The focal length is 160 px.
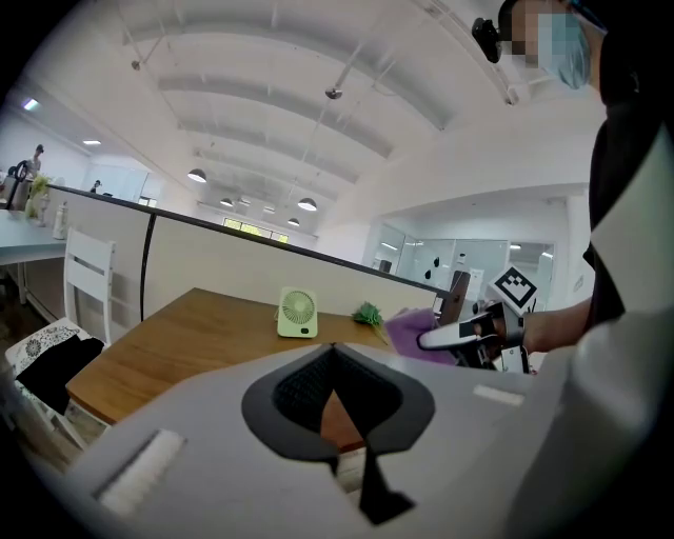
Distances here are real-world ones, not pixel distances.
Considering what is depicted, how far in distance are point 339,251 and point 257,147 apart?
3807 millimetres

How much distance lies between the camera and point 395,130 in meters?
2.394

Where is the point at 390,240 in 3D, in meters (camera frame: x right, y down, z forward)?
(1.574, -0.787, 4.360)

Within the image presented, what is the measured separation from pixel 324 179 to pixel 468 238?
14.026ft

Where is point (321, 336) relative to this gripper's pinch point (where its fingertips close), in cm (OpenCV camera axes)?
(-5.4, 18.4, 41.5)

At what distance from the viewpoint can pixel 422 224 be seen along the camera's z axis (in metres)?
4.029

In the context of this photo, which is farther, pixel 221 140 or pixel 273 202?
pixel 273 202

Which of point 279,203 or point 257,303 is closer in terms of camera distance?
point 257,303

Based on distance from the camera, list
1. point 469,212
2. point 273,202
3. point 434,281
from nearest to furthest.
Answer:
point 469,212 → point 434,281 → point 273,202

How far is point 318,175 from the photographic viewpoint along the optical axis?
439.2 centimetres

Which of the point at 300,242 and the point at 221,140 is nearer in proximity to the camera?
the point at 221,140

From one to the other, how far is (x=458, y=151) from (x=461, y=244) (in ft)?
8.076

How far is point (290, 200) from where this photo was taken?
5.675m

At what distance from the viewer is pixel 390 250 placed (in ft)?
14.402

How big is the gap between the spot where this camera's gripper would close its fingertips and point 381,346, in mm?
537

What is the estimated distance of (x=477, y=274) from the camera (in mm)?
2854

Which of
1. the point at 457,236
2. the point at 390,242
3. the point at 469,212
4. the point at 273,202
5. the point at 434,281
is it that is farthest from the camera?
the point at 273,202

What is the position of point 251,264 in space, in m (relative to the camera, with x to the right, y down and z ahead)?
(-0.355, -0.014, 0.629)

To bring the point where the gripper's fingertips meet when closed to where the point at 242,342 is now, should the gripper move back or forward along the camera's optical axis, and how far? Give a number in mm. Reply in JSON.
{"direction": "forward", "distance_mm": 240}

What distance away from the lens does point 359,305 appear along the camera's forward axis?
859mm

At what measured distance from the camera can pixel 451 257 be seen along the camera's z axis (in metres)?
3.511

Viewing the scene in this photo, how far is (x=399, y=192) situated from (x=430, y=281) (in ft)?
8.238

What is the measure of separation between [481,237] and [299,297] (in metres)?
4.195

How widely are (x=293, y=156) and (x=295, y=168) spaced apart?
504 millimetres

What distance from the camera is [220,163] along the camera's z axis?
12.597 ft

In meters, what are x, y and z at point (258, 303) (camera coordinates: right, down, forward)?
(-0.326, 0.153, 0.633)

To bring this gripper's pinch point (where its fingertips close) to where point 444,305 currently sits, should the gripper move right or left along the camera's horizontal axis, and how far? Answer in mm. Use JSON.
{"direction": "right", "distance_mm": 1096}
